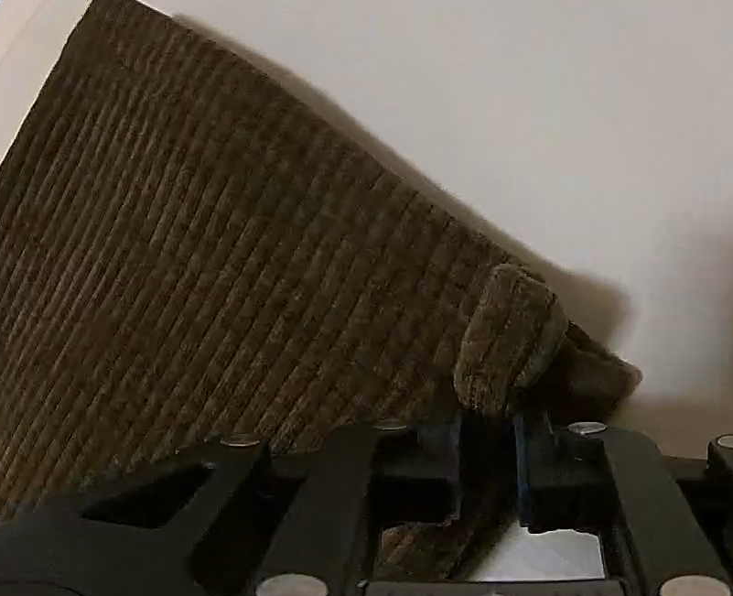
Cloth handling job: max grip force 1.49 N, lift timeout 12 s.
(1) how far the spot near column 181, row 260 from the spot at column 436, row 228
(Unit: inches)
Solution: 3.2
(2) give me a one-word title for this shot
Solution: Pinched
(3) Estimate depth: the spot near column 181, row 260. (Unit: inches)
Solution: 8.2
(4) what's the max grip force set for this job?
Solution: The max grip force is 1.49 N.
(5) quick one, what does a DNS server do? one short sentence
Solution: It translates domain names into IP addresses.
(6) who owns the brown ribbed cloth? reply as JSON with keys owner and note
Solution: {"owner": null, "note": "can't tell who owns it from the photo"}
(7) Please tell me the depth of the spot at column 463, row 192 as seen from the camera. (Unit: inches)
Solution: 7.6
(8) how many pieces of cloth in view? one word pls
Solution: One
